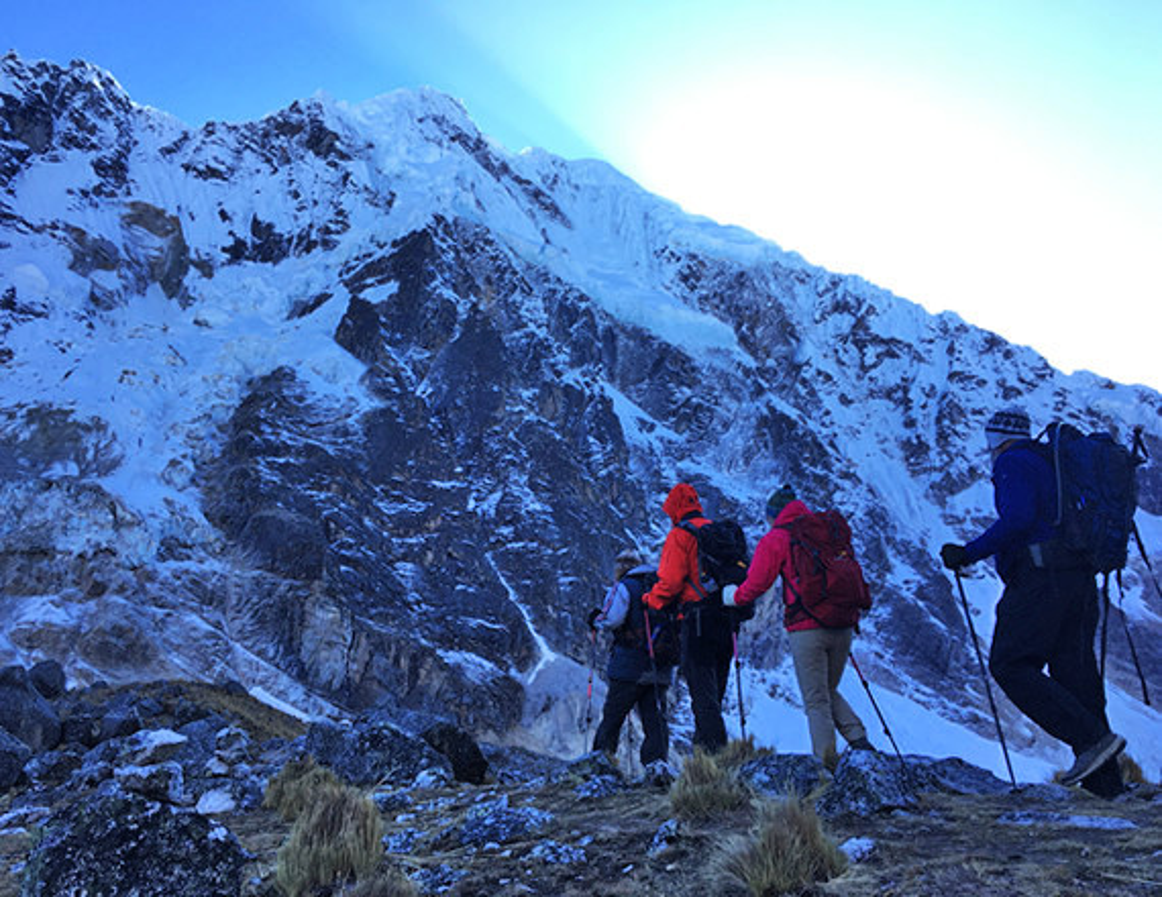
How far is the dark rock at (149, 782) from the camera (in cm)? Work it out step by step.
Endpoints: (114, 783), (184, 777)
Physical span ≈ 30.1 cm
Apparent span = sqrt((184 - 114)^2 + (783 - 777)^2) = 70 px
Focal length ≈ 840 px
Depth = focal length * physical span / apparent span = 840 * 30.1 / 70 = 361.2 cm
